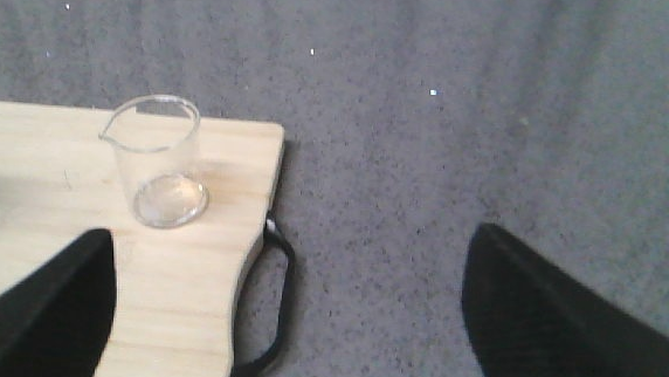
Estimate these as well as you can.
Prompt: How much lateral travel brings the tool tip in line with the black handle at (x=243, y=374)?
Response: 24 millimeters left

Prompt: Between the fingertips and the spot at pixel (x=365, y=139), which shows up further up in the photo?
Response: the spot at pixel (x=365, y=139)

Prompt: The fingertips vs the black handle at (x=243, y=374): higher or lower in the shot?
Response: higher

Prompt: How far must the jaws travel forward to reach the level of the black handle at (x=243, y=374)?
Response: 101 millimeters

